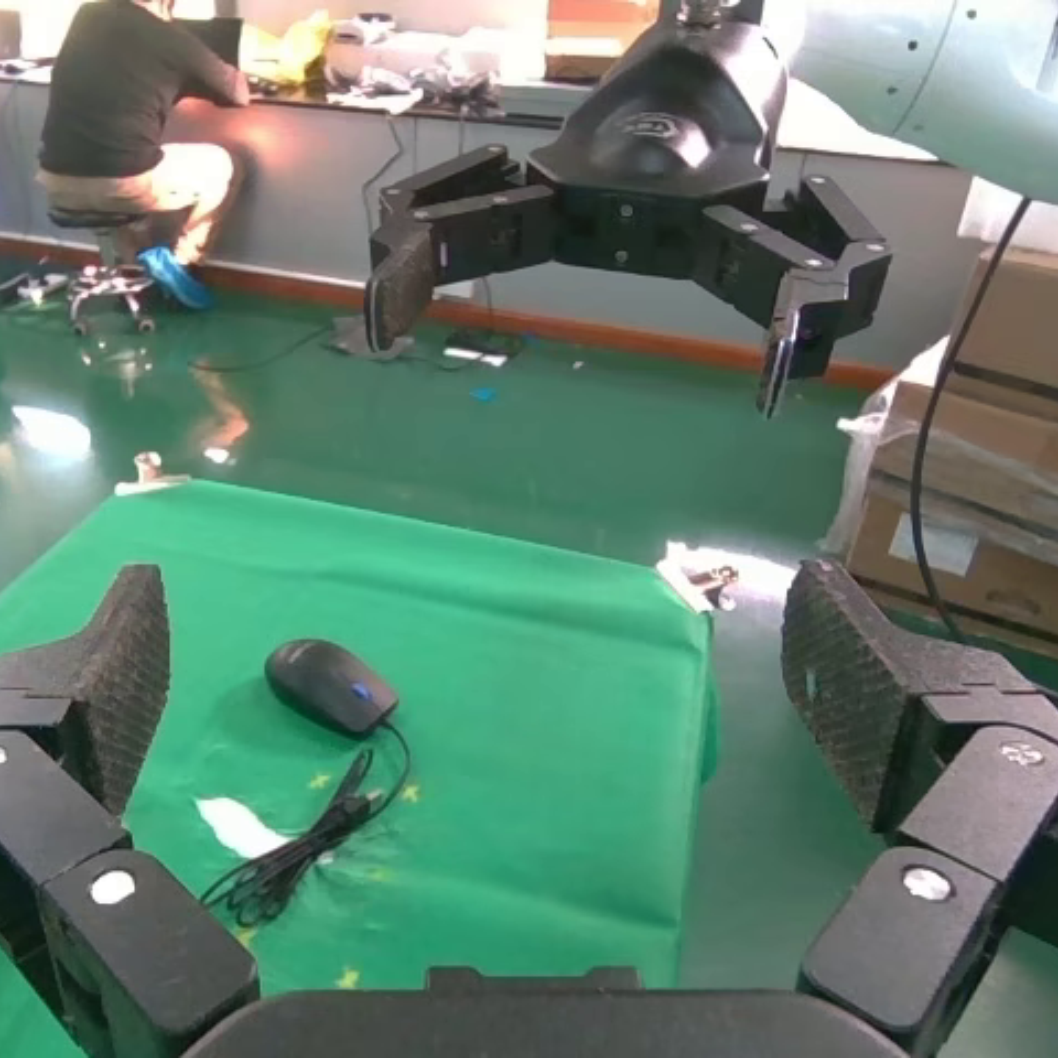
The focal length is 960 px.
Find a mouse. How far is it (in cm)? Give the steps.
Location: (322, 682)
Opposite edges: (276, 650), (382, 721)
Size in pixels = √((382 − 276)² + (721 − 650)²) = 128 px
Physical size ≈ 9.7 cm
Depth = focal length × physical size ÷ size in pixels = 960 × 9.7 ÷ 128 = 72.8 cm
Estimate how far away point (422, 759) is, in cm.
68.1
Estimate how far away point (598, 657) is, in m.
0.783
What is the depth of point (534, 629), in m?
0.807
